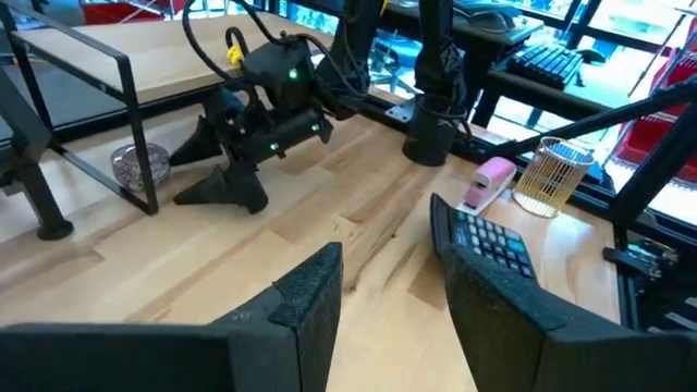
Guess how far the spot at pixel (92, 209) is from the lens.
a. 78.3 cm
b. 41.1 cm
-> b
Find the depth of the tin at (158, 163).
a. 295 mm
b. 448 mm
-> b
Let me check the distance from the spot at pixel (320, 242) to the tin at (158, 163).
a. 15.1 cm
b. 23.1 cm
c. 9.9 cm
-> b
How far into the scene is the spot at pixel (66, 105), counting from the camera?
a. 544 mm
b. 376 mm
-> a
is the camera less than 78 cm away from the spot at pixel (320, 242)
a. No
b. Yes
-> b
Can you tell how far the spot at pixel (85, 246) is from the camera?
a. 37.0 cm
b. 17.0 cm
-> a
